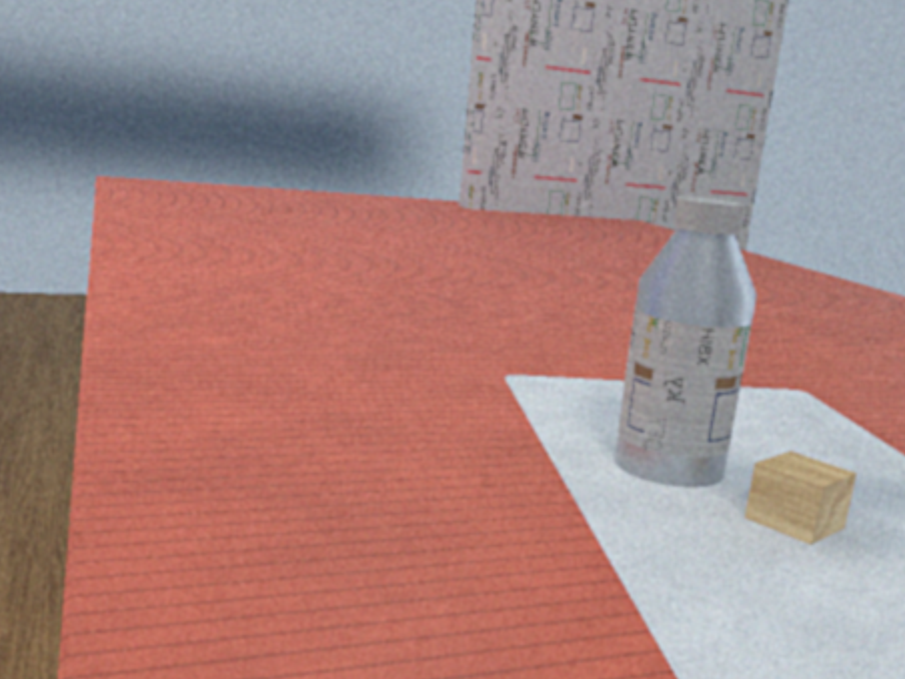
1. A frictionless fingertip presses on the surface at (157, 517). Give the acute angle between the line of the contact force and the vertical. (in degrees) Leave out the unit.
0
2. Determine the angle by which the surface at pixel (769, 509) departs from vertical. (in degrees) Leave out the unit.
0
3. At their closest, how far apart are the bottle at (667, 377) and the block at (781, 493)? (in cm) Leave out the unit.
3.1
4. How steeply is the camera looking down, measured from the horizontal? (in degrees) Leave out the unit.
13
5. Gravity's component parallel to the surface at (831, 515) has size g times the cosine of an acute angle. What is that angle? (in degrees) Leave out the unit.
0
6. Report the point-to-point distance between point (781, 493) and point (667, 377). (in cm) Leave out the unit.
7.3
